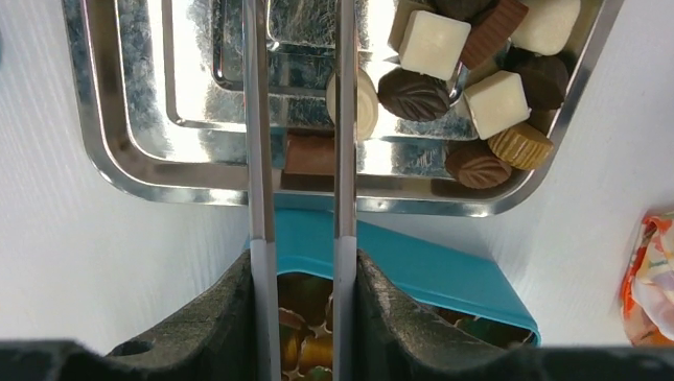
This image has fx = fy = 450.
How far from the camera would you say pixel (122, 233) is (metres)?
Roughly 0.266m.
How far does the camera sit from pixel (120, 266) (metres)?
Roughly 0.279m.
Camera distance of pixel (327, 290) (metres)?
Roughly 0.261m.
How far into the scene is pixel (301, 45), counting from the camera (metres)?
Roughly 0.224m.
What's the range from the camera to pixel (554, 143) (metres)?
Roughly 0.263m.
